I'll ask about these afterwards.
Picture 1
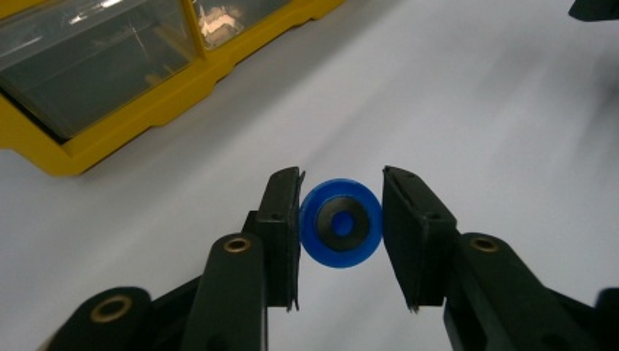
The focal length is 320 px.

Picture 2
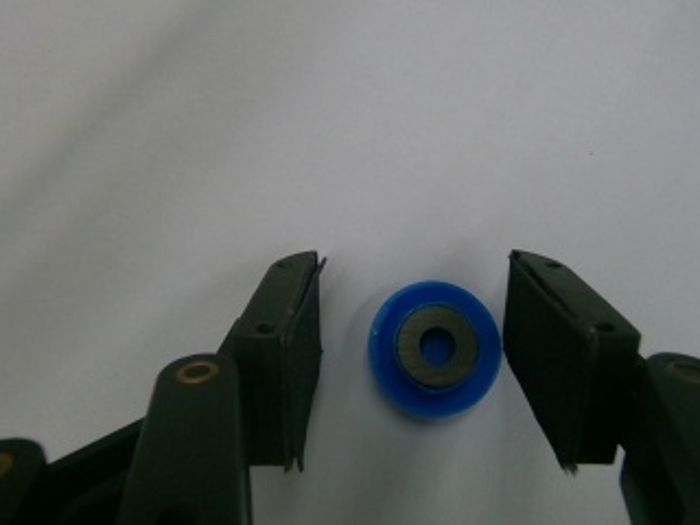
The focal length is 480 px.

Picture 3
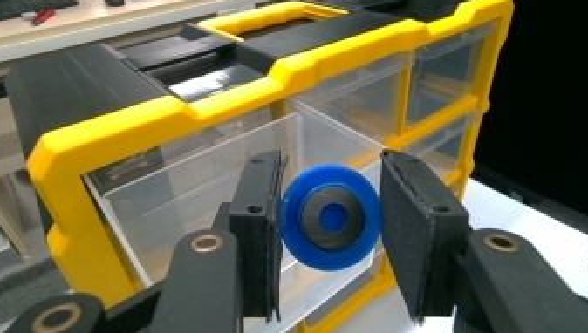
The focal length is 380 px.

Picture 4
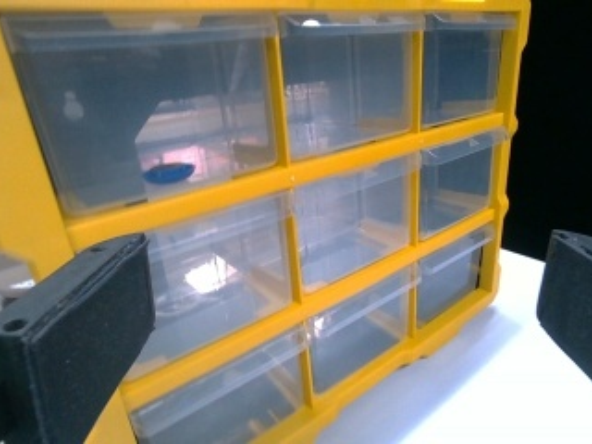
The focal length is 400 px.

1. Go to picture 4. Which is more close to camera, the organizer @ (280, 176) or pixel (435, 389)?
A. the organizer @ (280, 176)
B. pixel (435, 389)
A
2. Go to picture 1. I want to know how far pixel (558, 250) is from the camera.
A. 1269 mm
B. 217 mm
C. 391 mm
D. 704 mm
B
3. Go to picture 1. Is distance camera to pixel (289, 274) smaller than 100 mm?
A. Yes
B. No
A
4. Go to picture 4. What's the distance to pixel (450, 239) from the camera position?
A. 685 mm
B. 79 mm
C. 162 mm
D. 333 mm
D
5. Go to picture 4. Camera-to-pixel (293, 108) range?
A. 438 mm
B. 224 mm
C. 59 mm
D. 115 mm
B
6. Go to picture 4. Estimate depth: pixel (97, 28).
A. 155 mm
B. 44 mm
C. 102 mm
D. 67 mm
A
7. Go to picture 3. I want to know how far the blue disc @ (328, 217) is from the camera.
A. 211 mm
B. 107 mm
B
